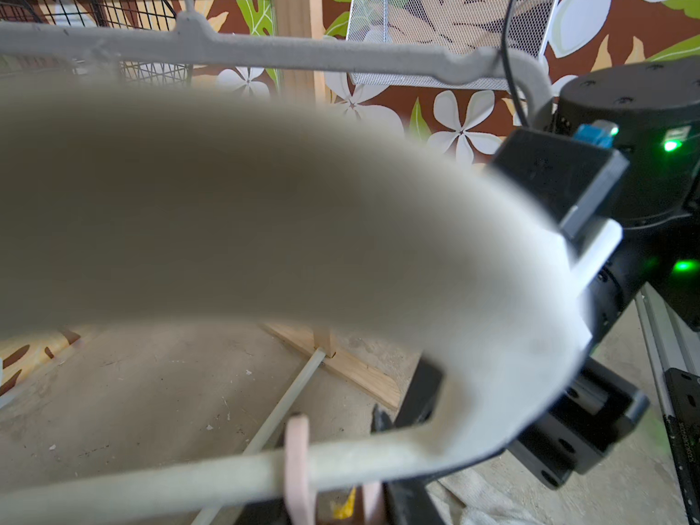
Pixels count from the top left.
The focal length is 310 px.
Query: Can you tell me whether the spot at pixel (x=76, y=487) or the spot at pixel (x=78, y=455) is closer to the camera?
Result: the spot at pixel (x=76, y=487)
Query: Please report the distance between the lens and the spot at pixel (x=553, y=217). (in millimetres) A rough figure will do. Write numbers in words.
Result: seventy-five millimetres
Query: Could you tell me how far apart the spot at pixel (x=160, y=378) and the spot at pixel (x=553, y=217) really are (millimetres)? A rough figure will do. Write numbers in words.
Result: four hundred fifty-four millimetres
